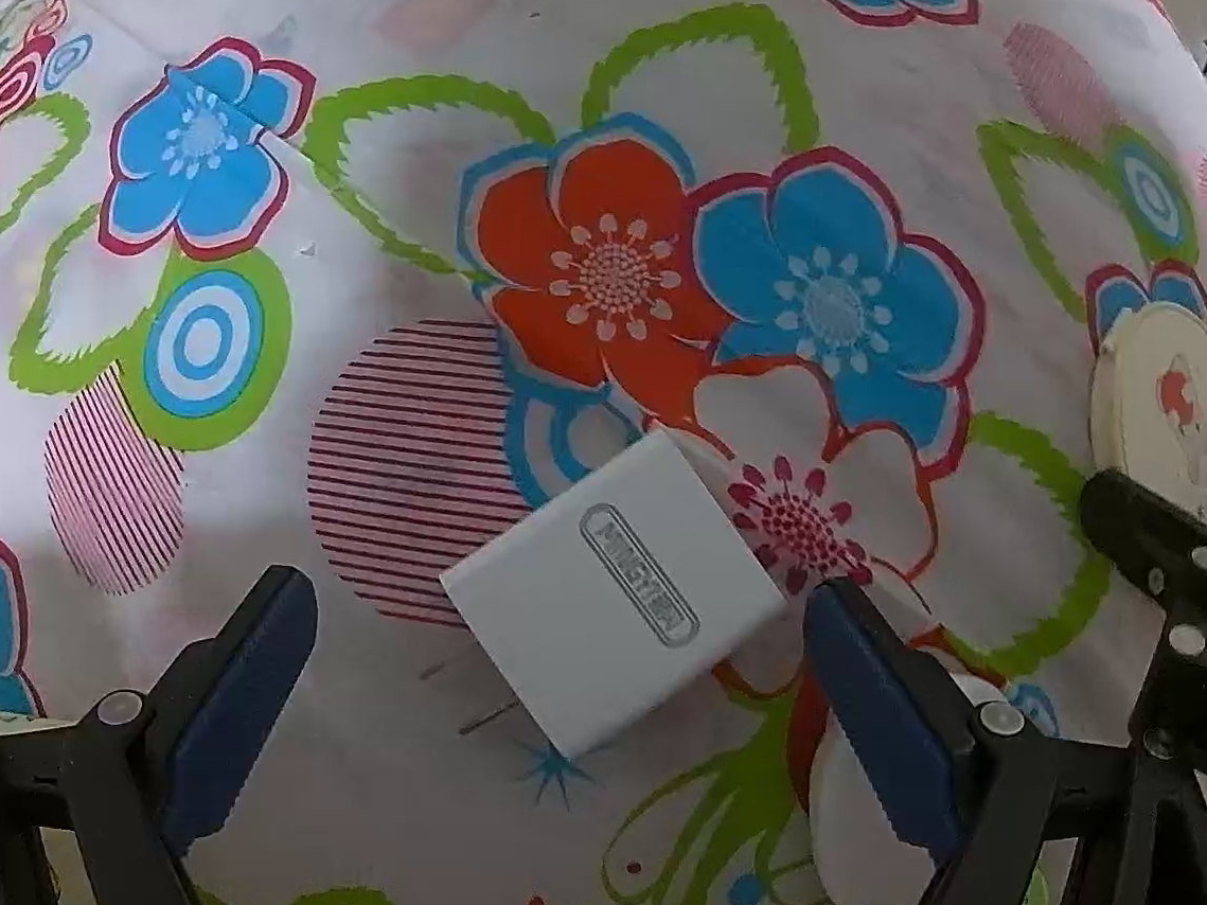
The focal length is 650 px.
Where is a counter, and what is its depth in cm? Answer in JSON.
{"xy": [379, 5], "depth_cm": 16.3}
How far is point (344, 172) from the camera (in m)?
0.150
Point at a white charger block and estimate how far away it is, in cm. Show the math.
Location: (617, 591)
Edges: (501, 674), (726, 515)
Size in pixels = sqrt((726 - 501)^2 + (674 - 515)^2) = 276 px
Real size: about 4.5 cm
Depth = focal length * real size / size in pixels = 650 * 4.5 / 276 = 10.6 cm
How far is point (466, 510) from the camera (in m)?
0.129
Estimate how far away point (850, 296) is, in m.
0.134
